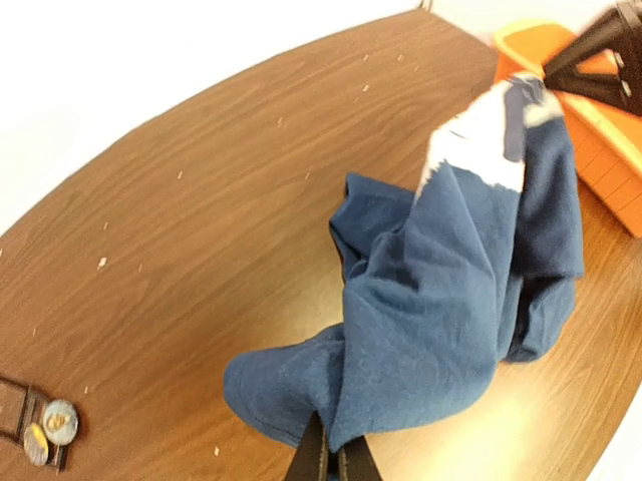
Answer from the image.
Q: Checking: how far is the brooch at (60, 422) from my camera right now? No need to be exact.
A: ~23 cm.
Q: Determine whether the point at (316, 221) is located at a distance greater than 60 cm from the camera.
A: No.
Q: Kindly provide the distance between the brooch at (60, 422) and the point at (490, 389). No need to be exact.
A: ~42 cm.
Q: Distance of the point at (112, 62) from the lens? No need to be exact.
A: ~34 cm.
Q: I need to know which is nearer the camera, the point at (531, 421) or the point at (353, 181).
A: The point at (531, 421).
